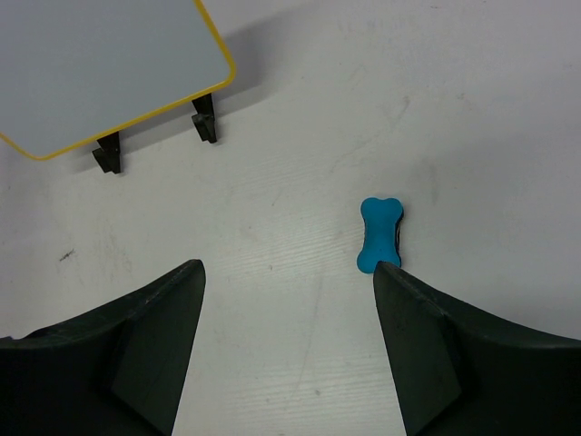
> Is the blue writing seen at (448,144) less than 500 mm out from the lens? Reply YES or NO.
blue writing not visible
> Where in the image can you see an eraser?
(380,234)
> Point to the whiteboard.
(101,68)
